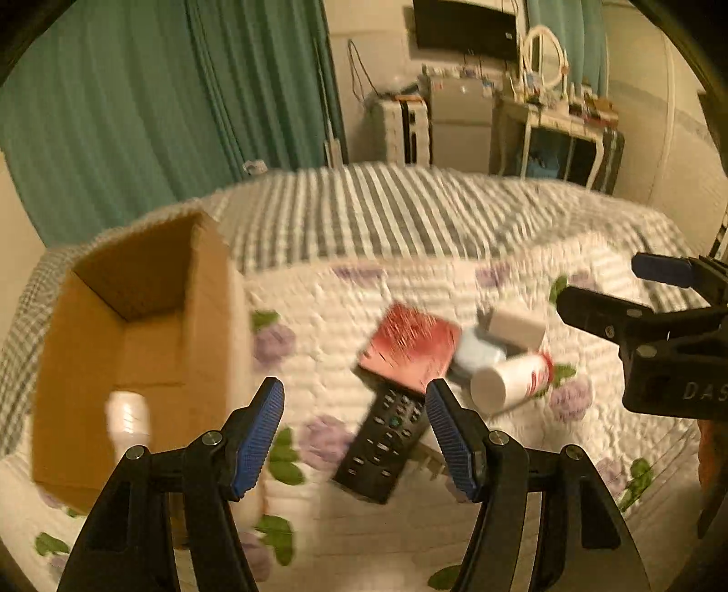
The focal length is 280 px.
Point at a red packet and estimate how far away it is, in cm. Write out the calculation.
Location: (410, 350)
Endpoints: (375, 332), (449, 364)
Size in pixels = √((449 − 375)² + (364 − 332)²) = 81 px
Physical size ≈ 6.5 cm
Depth = focal length × physical size ÷ size in pixels = 280 × 6.5 ÷ 81 = 22.5 cm
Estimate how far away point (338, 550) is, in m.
0.140
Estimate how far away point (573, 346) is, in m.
0.208
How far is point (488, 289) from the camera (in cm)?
25.8
